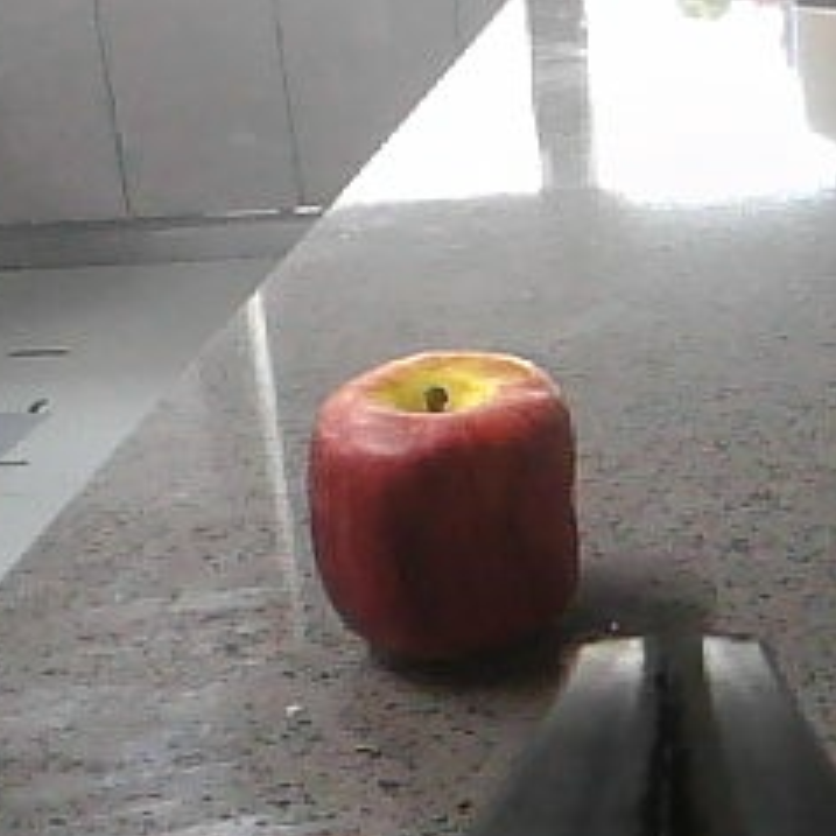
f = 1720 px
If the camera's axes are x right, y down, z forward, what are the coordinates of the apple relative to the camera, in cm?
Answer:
-5.3, 4.4, 40.4
